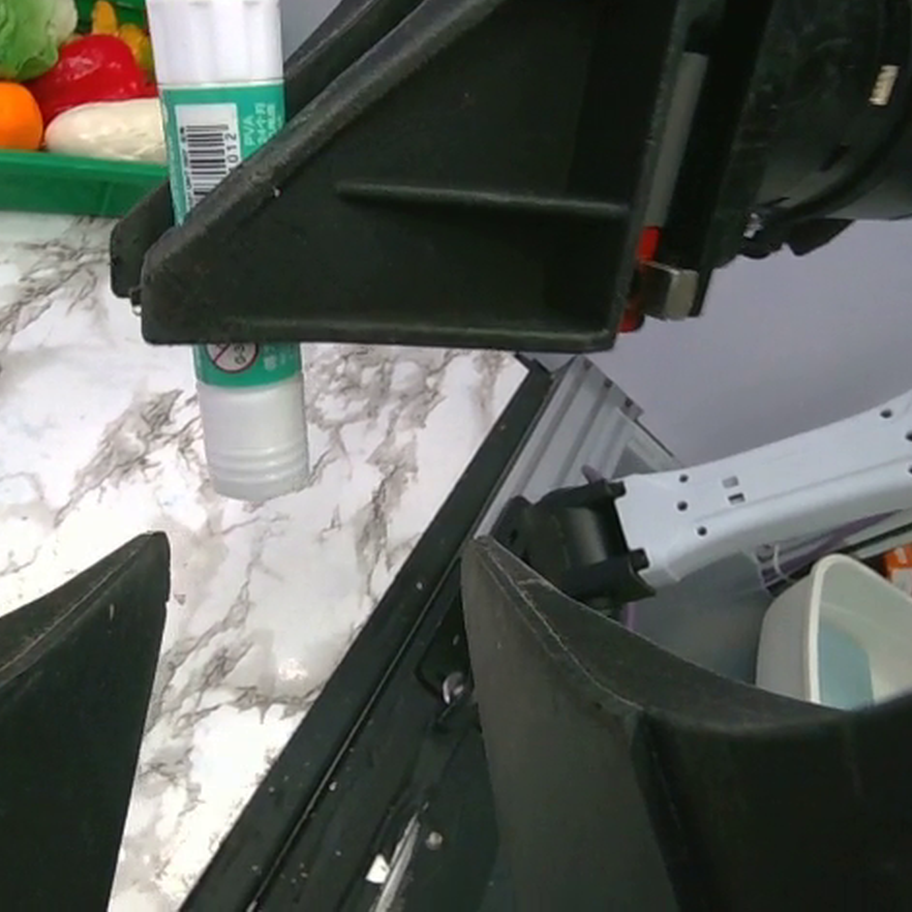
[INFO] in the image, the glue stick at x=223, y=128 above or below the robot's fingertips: Above
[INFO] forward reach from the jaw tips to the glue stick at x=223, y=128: 1.1 in
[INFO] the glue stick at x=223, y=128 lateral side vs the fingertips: Left
